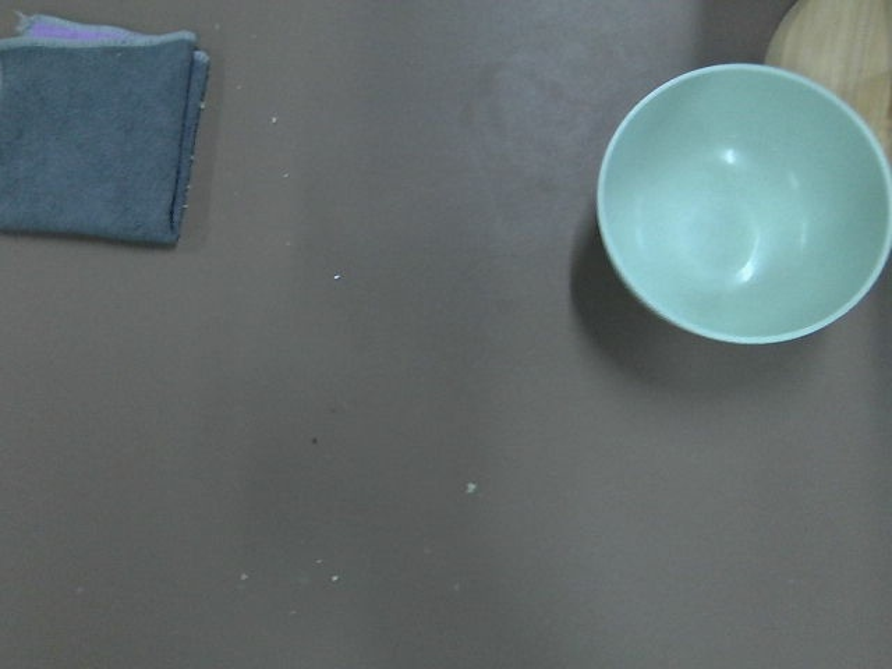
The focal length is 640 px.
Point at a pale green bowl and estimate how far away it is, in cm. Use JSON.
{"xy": [744, 184], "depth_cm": 34.3}
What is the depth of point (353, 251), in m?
0.369
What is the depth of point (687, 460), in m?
0.342
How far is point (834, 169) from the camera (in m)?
0.314
